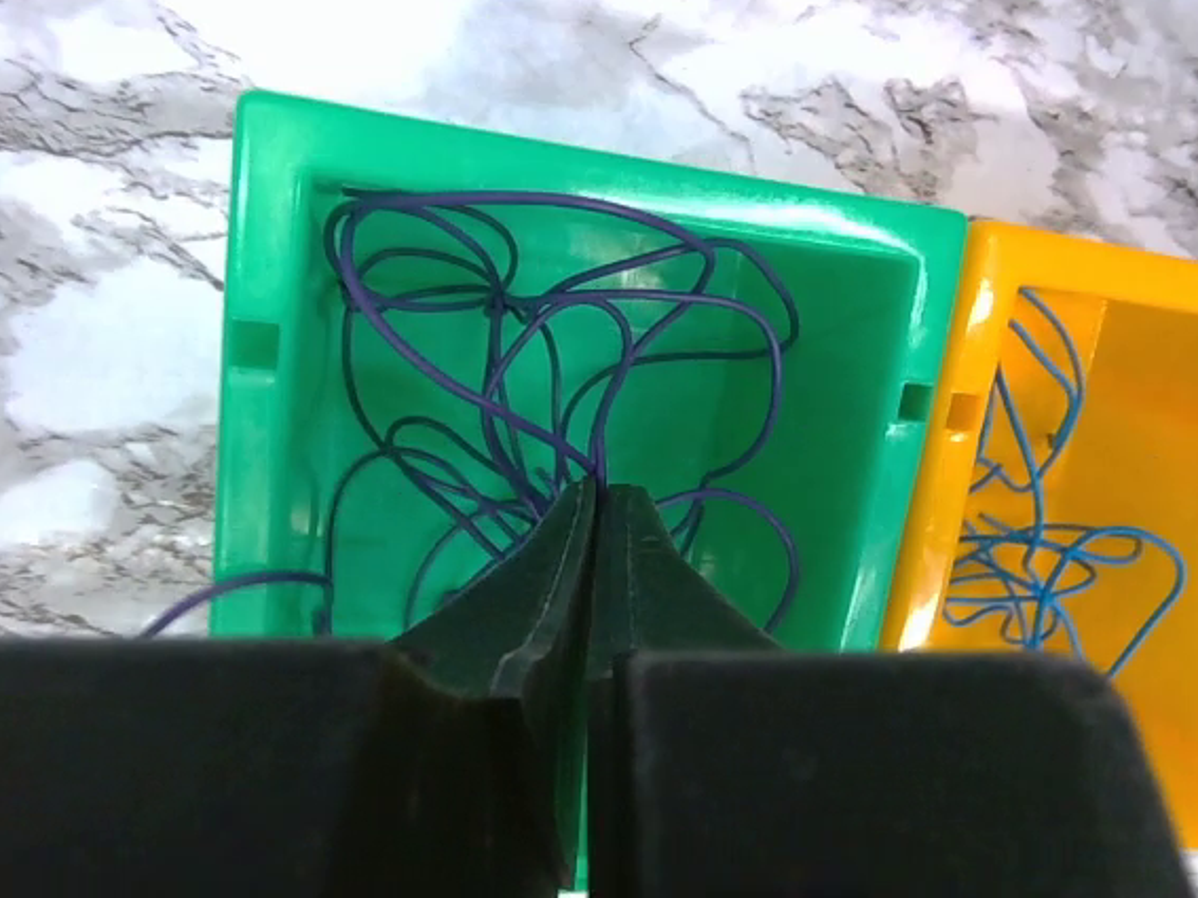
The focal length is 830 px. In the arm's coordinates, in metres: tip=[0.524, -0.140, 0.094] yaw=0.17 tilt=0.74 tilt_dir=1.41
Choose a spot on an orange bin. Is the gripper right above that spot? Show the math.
Orange bin: pixel (1190, 449)
Spot straight below the gripper: (547, 431)
Offset right in the image ≈ 0.158 m
Offset up in the image ≈ -0.006 m
Image right, in the arm's axes = (cos(yaw), sin(yaw)) = (cos(0.17), sin(0.17)) = (0.986, 0.169)
Image up, in the arm's axes = (-sin(yaw), cos(yaw)) = (-0.169, 0.986)
Move = offset right · image right + offset up · image up = 0.158 · (0.986, 0.169) + (-0.006) · (-0.169, 0.986) = (0.157, 0.021) m
New position = tip + move = (0.524, -0.140) + (0.157, 0.021) = (0.681, -0.119) m
Length of the move = √(0.157² + 0.021²) = 0.158 m
Lined up (within 0.02 m)? 0.158 ≥ 0.02, so no
